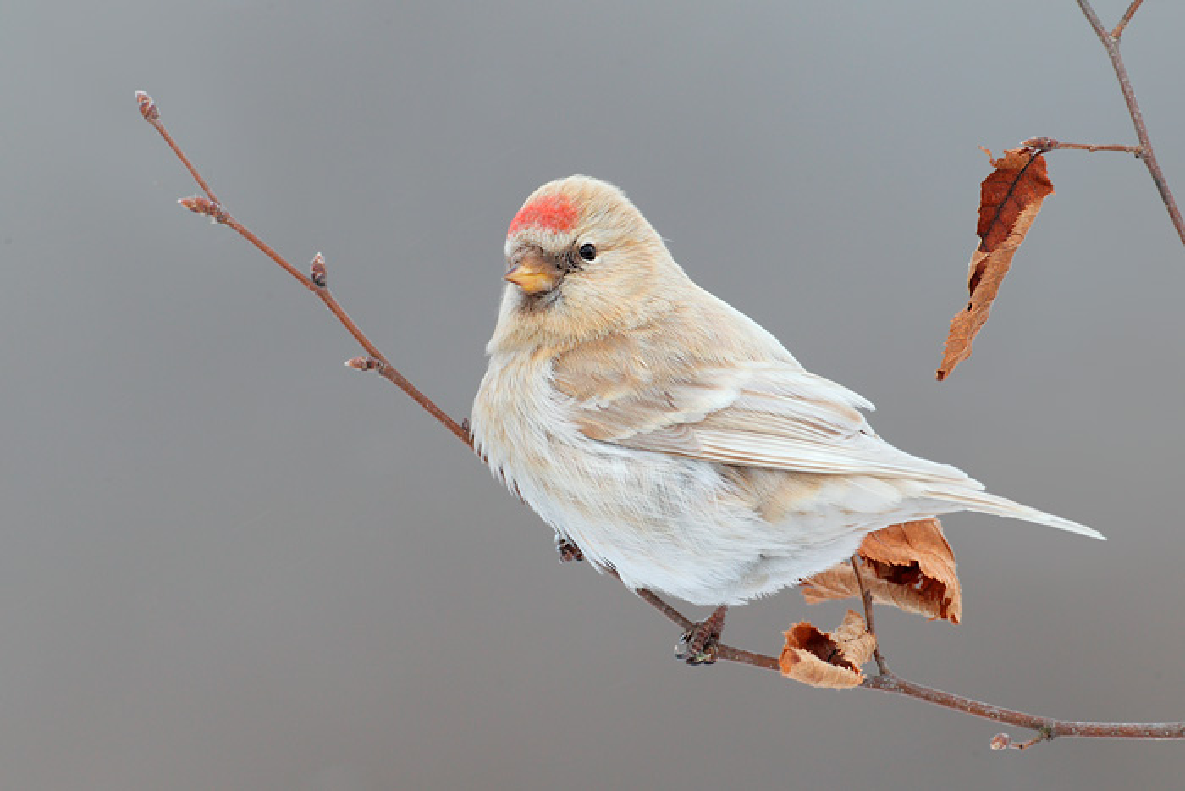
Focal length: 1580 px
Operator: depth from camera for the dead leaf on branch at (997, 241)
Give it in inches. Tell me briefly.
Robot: The depth of the dead leaf on branch at (997, 241) is 10 inches.
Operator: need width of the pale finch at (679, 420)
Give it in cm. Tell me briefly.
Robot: A grasp on the pale finch at (679, 420) requires a jaw opening of about 6 centimetres.
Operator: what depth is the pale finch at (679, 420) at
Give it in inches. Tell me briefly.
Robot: Measured from the camera, the pale finch at (679, 420) is 12 inches away.
